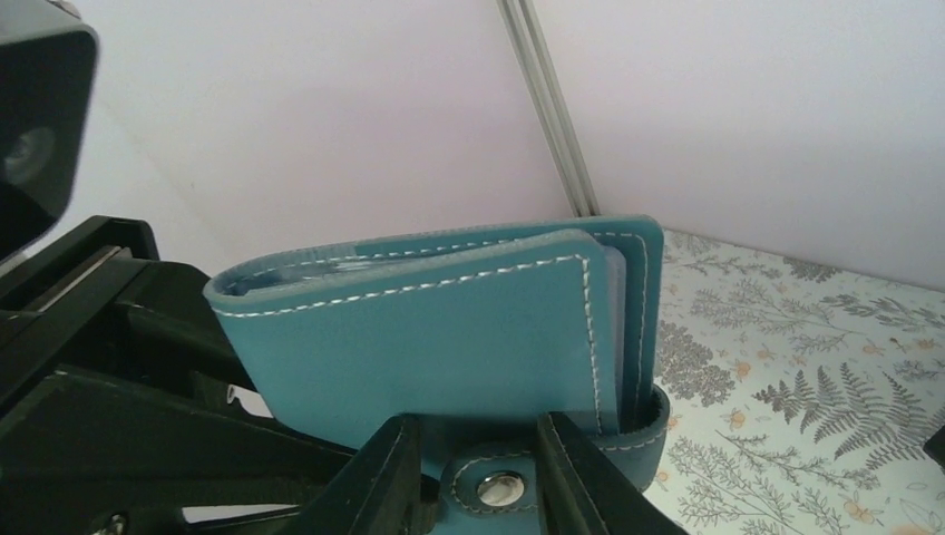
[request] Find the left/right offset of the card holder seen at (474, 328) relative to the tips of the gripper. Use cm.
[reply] left by 0.2
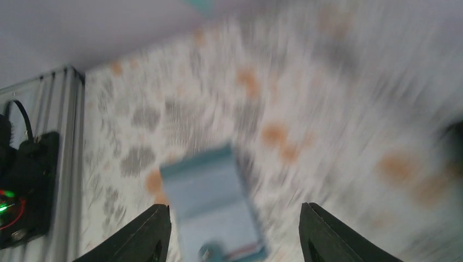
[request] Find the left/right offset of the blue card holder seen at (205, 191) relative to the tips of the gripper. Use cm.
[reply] left by 4.6
